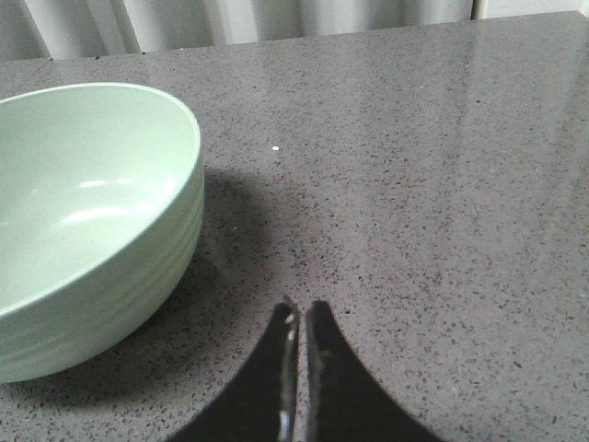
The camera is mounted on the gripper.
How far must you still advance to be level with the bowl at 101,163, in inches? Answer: Still 8.6 in.
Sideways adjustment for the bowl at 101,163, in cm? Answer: Just about 13.8 cm left.
